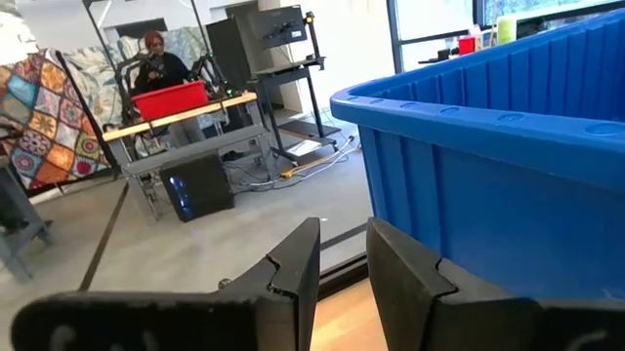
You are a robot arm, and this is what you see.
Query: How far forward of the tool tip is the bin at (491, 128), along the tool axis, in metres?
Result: Something like 0.020 m.
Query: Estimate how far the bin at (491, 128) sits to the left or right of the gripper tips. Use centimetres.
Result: For the bin at (491, 128): 5.5 cm to the right.
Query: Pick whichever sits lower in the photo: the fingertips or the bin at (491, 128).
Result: The fingertips are lower in the photo.
